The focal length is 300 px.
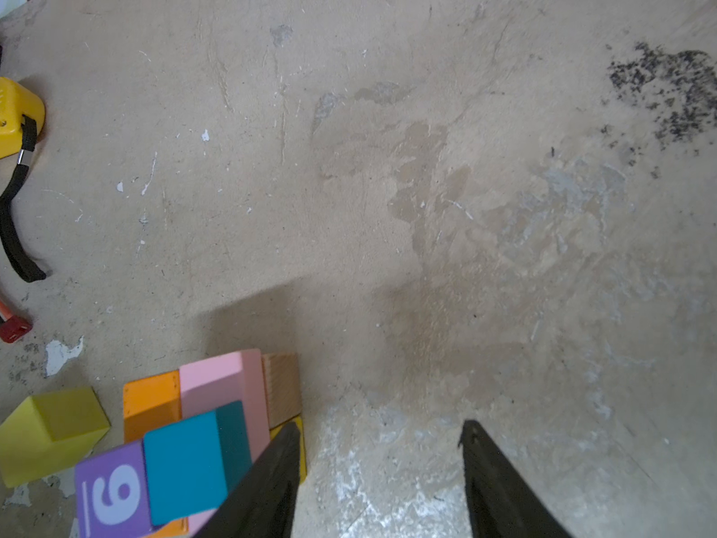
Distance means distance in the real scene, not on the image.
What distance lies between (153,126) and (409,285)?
0.22 meters

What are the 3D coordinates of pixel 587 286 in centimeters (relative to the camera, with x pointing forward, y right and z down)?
(13.8, 11.0, 0.8)

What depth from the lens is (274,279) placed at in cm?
18.1

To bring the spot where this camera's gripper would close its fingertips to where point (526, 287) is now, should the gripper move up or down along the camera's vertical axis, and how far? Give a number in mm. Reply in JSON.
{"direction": "up", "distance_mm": 42}

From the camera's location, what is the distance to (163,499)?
0.11 meters

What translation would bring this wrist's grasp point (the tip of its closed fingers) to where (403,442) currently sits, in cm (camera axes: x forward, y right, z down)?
(5.2, 1.6, 2.9)

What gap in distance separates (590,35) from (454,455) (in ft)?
0.73

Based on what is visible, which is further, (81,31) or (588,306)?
(81,31)

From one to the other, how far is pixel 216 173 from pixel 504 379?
20.7 centimetres

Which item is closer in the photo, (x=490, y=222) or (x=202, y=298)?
(x=490, y=222)

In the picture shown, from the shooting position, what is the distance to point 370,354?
0.16 meters

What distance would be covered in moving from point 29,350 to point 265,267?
0.17 m

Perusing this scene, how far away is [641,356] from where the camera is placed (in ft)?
0.42

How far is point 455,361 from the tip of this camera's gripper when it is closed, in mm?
68

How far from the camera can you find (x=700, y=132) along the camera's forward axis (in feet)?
0.45

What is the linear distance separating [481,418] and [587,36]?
20.3 centimetres

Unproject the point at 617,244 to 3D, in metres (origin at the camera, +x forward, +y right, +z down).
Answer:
(0.138, 0.125, -0.011)

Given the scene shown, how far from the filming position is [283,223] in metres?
0.19

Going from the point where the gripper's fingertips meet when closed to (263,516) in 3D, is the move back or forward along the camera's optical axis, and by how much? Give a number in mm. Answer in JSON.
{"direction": "back", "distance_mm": 26}

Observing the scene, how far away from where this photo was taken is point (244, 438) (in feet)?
0.38

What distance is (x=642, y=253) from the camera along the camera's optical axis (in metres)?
0.13

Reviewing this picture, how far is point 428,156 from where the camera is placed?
171 millimetres

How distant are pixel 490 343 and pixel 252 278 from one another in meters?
0.14

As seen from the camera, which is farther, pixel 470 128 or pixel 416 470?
pixel 470 128

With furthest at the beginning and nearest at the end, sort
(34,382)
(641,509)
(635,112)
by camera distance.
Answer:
1. (34,382)
2. (635,112)
3. (641,509)

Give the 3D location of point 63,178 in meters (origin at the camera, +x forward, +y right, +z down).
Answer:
(0.243, -0.220, -0.064)

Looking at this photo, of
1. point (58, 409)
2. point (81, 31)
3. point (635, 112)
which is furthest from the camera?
point (81, 31)
